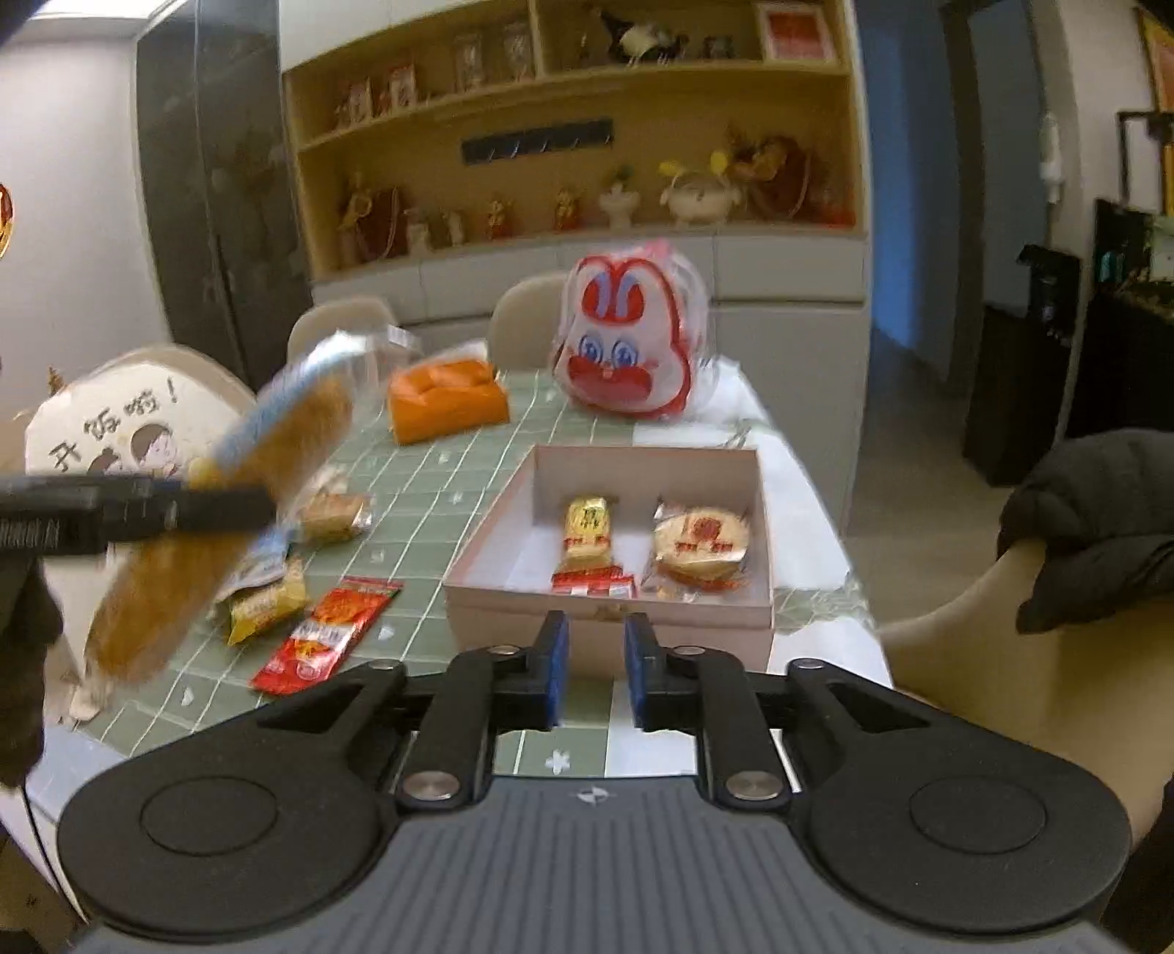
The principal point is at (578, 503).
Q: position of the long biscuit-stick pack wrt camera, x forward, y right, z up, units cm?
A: (14.6, -14.7, -3.0)
